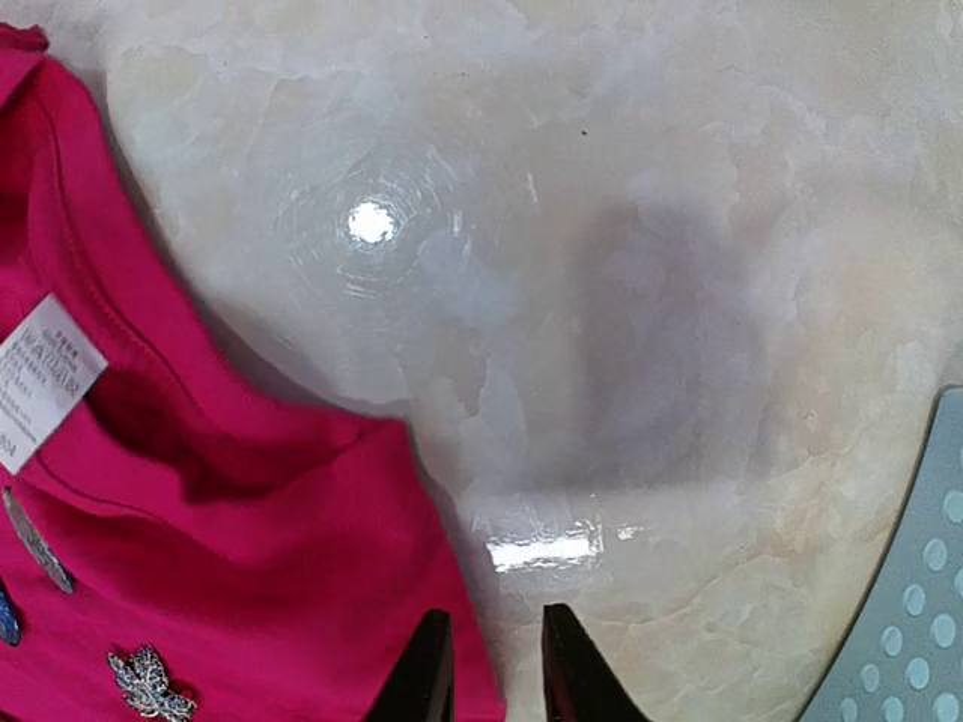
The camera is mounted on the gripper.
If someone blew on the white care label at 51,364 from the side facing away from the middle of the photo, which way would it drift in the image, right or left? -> Right.
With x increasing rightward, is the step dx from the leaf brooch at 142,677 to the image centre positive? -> Yes.
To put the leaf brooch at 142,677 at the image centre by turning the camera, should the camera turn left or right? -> Left.
